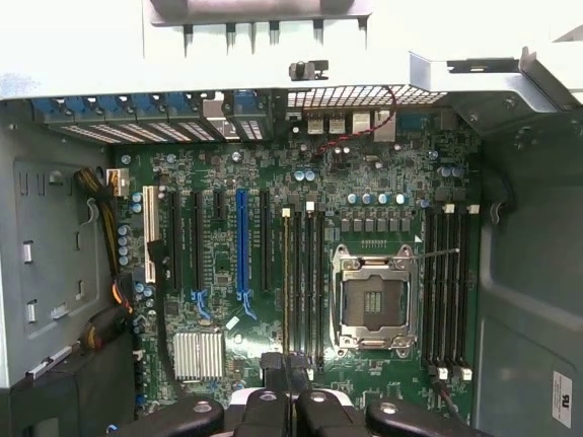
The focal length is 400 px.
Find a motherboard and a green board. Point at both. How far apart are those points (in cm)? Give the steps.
Motherboard: pixel (322, 251), depth ≈ 35.2 cm
Green board: pixel (406, 167), depth ≈ 34.6 cm
Gap in the image plane ≈ 10.2 cm
Depth gap = 35.2 − 34.6 = 0.6 cm
Total distance = √(gap in the image plane² + depth gap²) = √(10.2² + 0.6²) = 10.2 cm
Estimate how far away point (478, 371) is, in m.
0.351
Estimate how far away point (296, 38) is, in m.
0.361
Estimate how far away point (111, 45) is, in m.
0.371
